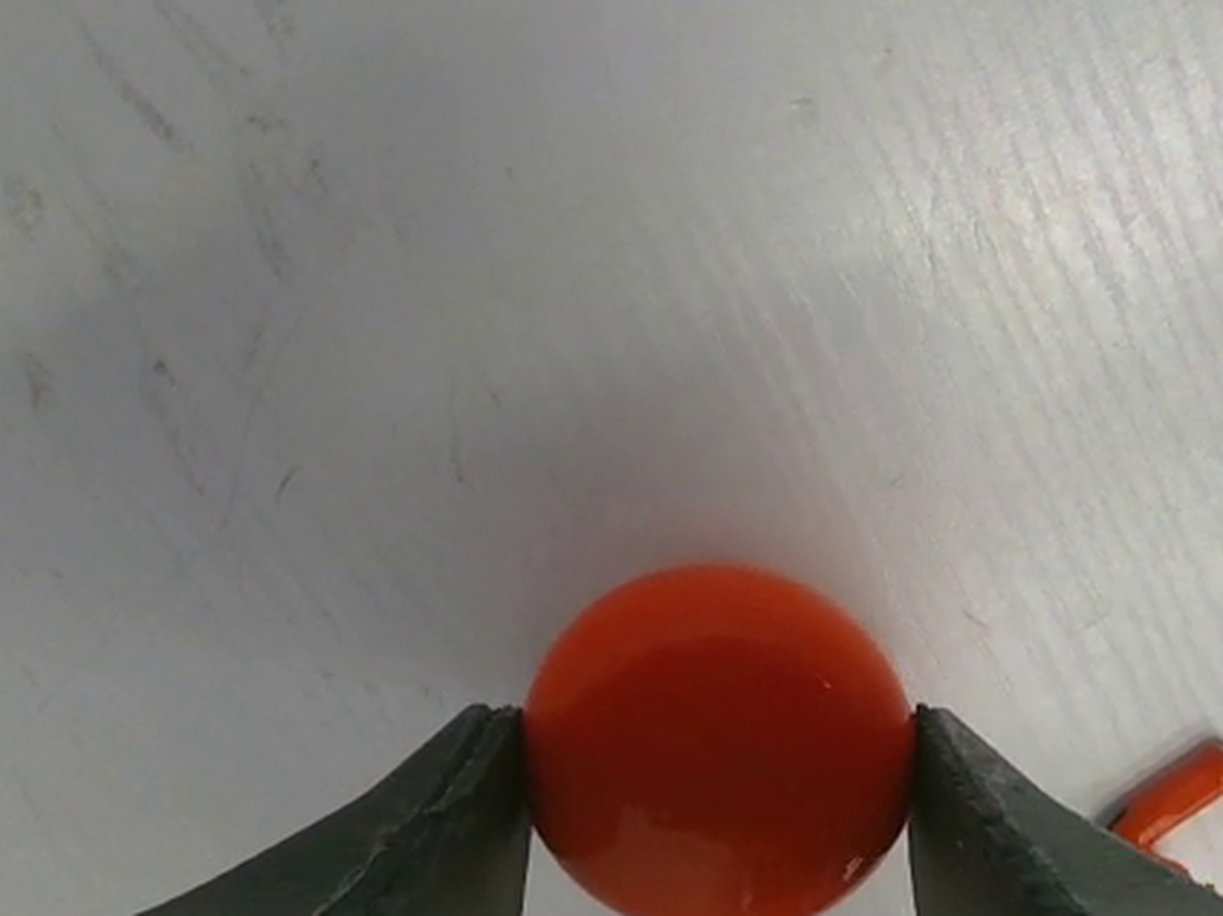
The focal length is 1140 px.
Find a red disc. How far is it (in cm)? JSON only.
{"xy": [715, 715], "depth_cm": 12.8}
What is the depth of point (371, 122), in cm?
13.3
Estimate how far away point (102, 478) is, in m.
0.148
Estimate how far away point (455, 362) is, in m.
0.143
